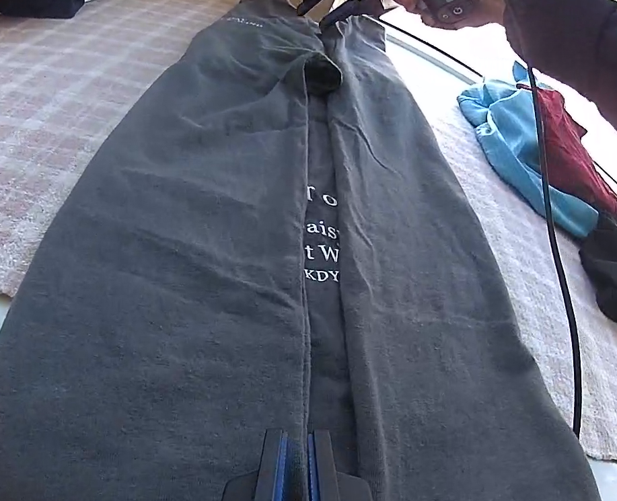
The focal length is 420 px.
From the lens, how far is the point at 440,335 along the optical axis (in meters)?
0.184

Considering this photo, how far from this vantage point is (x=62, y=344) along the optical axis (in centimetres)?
11.2

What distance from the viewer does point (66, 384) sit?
0.345 feet

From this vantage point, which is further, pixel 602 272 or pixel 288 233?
pixel 602 272

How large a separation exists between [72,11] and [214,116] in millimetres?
253

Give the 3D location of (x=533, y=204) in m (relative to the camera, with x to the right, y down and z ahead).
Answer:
(0.228, -0.057, 0.379)

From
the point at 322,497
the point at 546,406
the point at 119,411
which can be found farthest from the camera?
the point at 546,406

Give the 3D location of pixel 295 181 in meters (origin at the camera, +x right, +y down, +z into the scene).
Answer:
(-0.007, -0.036, 0.214)

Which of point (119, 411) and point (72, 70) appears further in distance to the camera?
point (72, 70)

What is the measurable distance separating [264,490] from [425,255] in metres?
0.169

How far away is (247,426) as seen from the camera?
12.0cm

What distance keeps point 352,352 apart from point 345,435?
0.033 meters

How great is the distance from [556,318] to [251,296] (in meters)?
0.229

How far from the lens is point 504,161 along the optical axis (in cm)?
39.2

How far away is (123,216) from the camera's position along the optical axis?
0.509ft

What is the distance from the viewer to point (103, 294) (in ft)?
0.426

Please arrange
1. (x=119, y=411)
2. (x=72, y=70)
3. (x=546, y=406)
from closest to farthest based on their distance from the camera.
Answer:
(x=119, y=411)
(x=546, y=406)
(x=72, y=70)

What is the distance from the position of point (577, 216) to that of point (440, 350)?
32.5 centimetres

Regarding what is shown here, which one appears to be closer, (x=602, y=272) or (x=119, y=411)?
(x=119, y=411)

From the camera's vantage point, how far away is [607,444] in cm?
19.7

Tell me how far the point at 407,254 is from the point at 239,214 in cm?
9.0

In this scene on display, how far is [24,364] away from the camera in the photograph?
0.336ft

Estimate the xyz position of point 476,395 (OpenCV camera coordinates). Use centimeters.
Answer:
(7.7, 6.3, 16.8)
